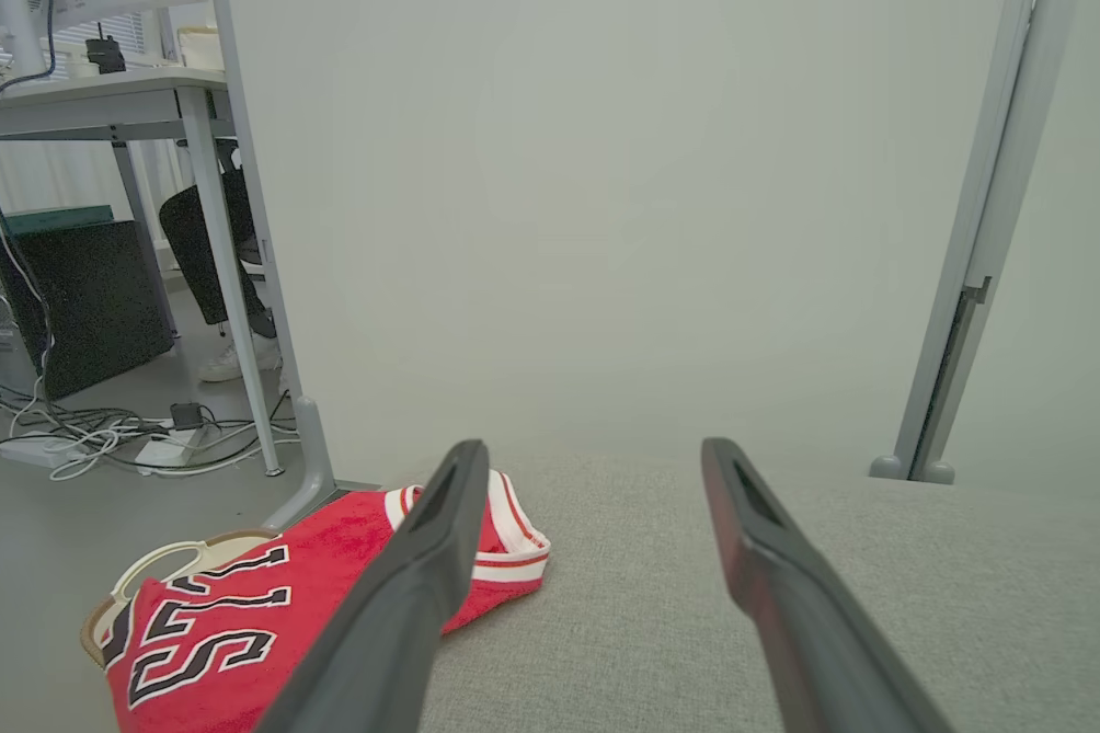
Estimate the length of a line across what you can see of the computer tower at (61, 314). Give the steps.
True size ≈ 46.3 cm
Endpoints: (40, 231), (81, 389)
Size in pixels = √((81 - 40)² + (389 - 231)²) = 163 px
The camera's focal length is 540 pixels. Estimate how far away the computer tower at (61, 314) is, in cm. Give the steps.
Depth = focal length × true size / size in pixels = 540 × 46.3 / 163 = 153.4 cm
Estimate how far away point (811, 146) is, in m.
0.66
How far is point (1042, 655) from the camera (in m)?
0.28
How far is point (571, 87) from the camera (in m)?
0.68
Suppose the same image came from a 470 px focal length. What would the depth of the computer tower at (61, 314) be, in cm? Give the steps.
Depth = focal length × true size / size in pixels = 470 × 46.3 / 163 = 133.5 cm
